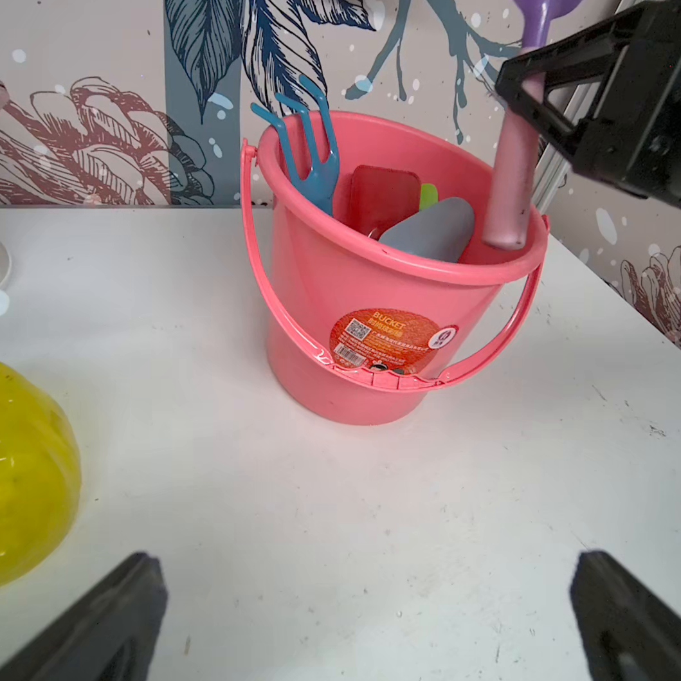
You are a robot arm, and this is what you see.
**Question:** Where does the bucket @ (348, 294) sit laterally compared with the fingertips? (Unit: millimetres) Just the number. Use signs: + is right.
**Answer:** -13

**Question:** In the direction the gripper is pointing, how far off is the bucket @ (348, 294)? (Unit: millimetres) Just the number.
**Answer:** 173

